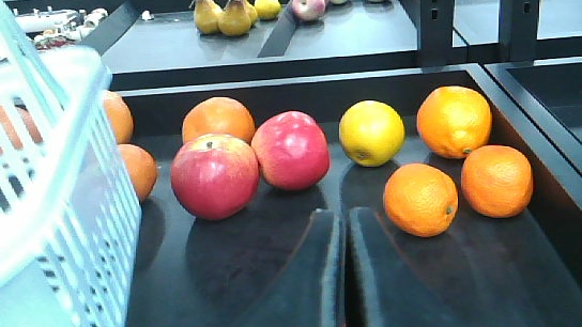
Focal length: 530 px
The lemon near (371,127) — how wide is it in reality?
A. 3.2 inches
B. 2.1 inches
A. 3.2 inches
